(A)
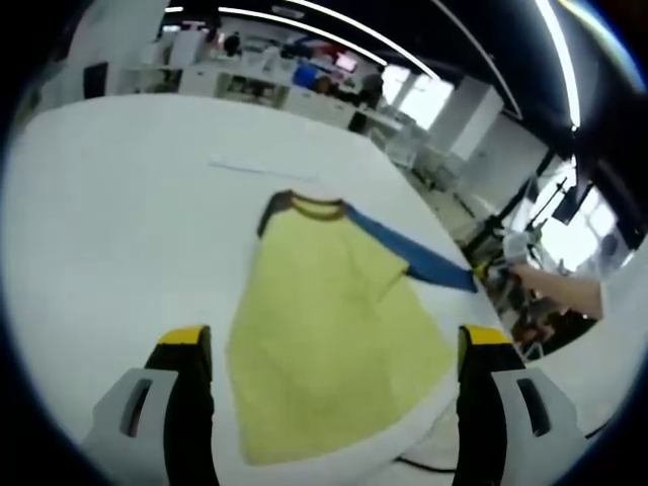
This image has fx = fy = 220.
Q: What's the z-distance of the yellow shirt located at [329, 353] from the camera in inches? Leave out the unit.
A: 9.2
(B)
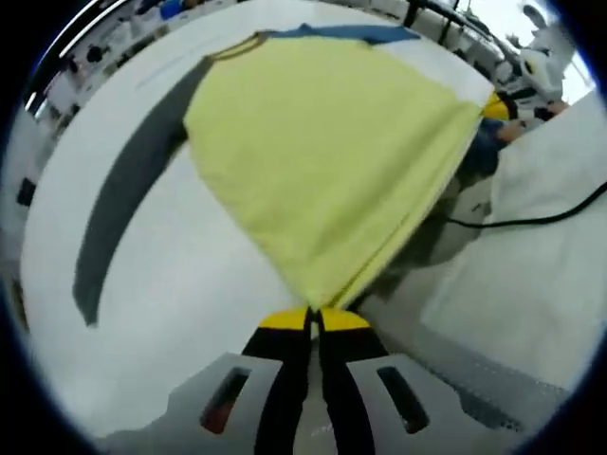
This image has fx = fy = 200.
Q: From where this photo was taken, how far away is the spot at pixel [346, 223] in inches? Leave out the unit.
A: 5.4
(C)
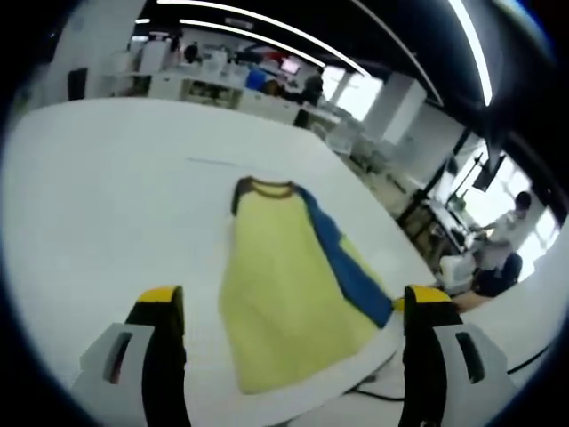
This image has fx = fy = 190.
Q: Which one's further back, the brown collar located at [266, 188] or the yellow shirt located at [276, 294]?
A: brown collar
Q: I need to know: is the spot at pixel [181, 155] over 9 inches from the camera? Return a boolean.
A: true
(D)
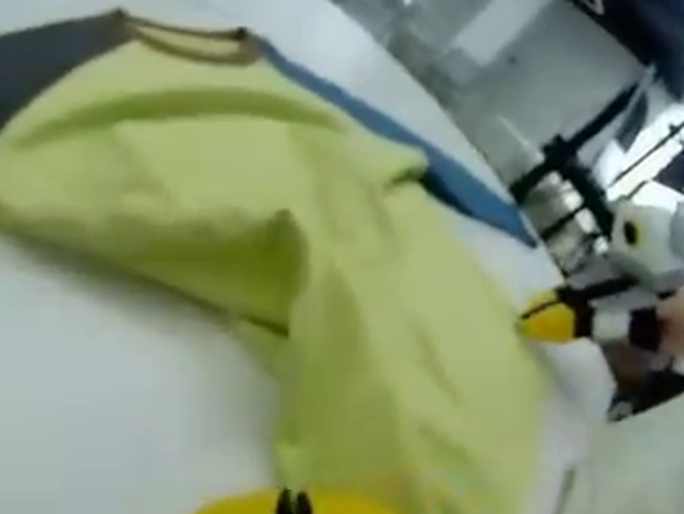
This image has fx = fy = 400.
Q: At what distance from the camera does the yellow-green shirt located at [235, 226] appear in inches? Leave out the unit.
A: 5.1
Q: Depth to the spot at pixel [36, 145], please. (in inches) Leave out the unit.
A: 4.7
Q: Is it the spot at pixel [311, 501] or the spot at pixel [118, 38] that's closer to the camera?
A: spot at pixel [311, 501]
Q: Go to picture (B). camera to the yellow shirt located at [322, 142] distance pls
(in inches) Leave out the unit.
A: 6.5
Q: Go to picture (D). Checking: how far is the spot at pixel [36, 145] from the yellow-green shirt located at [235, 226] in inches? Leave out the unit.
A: 3.6
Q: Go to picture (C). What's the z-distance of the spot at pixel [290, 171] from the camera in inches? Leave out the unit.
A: 24.3
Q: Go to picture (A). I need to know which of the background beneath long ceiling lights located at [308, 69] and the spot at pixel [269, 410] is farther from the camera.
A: background beneath long ceiling lights located at [308, 69]
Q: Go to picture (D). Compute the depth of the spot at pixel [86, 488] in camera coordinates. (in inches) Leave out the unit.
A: 2.9
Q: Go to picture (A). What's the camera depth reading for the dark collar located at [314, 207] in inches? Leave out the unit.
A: 17.3
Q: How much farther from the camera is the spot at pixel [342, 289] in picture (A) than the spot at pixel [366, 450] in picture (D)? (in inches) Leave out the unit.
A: 7.7
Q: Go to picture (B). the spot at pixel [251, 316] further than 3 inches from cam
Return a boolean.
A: true
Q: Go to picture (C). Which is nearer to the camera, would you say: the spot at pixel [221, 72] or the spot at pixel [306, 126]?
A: spot at pixel [221, 72]
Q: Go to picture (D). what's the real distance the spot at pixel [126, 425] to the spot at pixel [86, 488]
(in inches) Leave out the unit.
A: 0.9
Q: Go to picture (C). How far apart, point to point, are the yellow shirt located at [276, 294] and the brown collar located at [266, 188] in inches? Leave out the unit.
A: 11.1
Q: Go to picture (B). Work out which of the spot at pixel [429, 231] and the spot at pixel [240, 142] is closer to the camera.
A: spot at pixel [429, 231]
